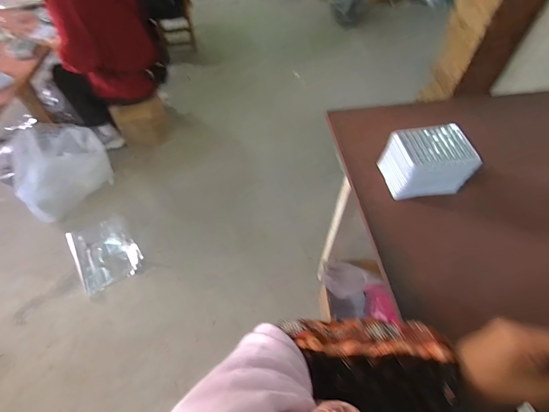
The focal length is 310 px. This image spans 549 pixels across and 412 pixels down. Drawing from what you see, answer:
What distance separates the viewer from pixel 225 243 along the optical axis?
138.0 centimetres

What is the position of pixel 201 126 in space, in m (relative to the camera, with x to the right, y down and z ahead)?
(-0.516, -0.551, 2.124)

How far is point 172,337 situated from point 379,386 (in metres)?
0.992

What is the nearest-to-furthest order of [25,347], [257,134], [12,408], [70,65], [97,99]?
[12,408] < [25,347] < [70,65] < [97,99] < [257,134]

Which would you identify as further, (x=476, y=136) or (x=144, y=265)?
(x=144, y=265)

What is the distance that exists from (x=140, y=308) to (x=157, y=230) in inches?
14.47

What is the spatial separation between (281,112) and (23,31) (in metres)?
1.571

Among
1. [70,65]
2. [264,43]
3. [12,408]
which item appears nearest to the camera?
[12,408]

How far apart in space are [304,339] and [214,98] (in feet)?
6.666

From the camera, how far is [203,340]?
1097mm

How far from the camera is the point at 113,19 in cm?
131.0

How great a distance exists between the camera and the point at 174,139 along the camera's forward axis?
1978mm

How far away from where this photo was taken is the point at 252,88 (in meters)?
2.168

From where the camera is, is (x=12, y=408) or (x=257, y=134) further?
(x=257, y=134)

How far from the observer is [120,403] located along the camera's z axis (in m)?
1.030

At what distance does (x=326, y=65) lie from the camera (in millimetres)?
2031

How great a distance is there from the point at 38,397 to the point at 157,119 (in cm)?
137.0

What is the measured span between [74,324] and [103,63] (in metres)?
1.135

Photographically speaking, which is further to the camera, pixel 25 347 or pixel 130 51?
pixel 130 51

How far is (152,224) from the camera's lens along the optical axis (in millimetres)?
1448

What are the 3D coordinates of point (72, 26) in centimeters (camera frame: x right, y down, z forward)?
(-83.5, -73.7, 121.6)

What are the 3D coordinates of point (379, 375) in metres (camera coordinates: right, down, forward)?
(0.111, 0.184, 0.345)

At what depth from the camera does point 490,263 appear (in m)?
0.582
